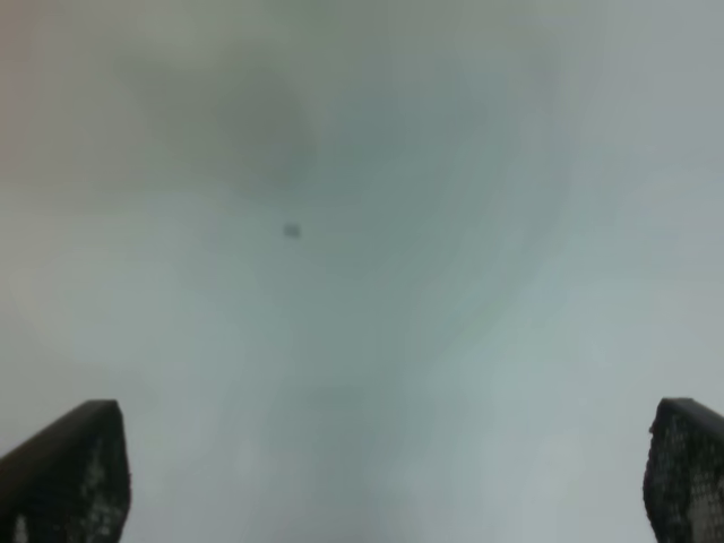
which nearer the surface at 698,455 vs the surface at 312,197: The surface at 698,455.
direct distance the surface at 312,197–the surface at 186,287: 2.8 inches.
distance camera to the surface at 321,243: 12.1 inches.
